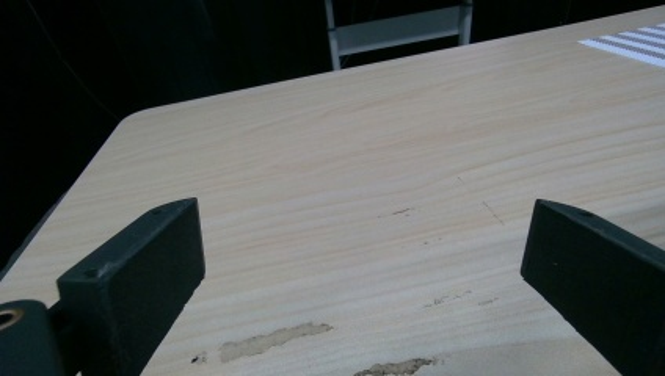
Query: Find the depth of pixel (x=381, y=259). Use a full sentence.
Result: The camera is separated from pixel (x=381, y=259) by 16.7 cm.
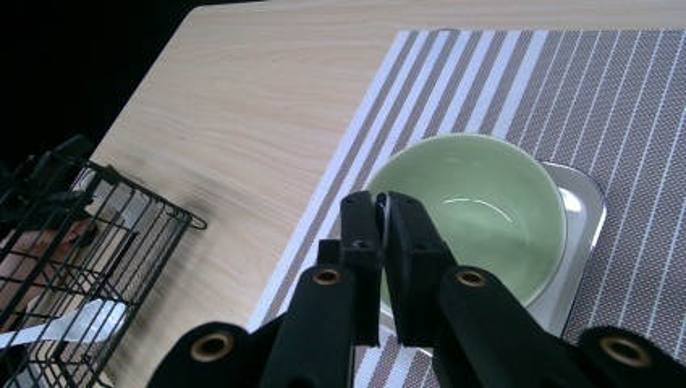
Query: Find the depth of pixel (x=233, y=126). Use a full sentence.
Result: The camera is separated from pixel (x=233, y=126) by 46.1 cm.
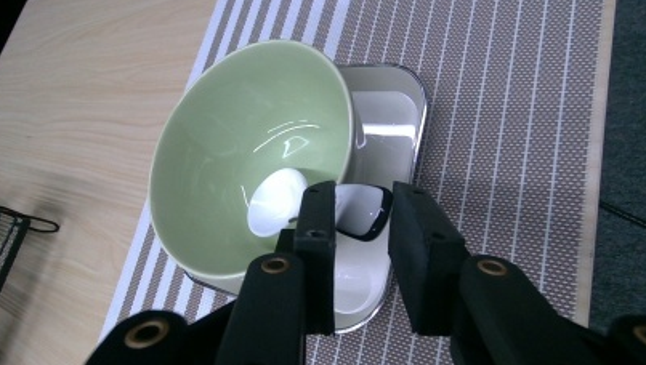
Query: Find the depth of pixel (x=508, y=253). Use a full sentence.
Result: The camera is separated from pixel (x=508, y=253) by 16.4 cm.
